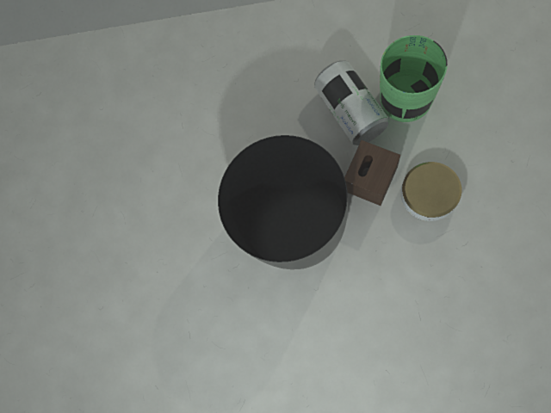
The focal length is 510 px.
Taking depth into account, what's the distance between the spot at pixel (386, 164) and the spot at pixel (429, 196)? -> 8.0cm
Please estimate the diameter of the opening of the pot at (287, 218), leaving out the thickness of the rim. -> 16.8cm
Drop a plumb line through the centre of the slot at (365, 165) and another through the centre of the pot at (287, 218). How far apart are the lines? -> 12.8cm
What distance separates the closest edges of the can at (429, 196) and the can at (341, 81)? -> 7.7cm
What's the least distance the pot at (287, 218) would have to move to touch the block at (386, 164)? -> 0.6cm
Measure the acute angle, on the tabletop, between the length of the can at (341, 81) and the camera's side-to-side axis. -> 60 deg
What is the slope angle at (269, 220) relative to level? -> 0 deg
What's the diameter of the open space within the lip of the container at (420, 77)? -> 8.7cm
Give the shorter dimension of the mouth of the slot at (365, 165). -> 1.3cm
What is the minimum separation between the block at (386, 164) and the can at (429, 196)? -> 1.7cm
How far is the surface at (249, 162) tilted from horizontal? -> 89 deg
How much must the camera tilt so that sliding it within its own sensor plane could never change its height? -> 16 deg
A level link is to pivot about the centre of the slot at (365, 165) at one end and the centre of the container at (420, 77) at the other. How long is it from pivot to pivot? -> 14.8cm
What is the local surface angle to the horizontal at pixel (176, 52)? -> 0 deg
